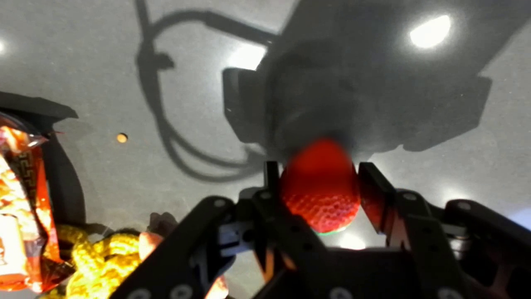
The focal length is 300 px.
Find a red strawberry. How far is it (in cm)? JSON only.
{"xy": [320, 192], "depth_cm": 14.7}
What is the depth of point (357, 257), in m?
0.09
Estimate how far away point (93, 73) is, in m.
0.18
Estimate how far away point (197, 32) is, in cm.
16.5
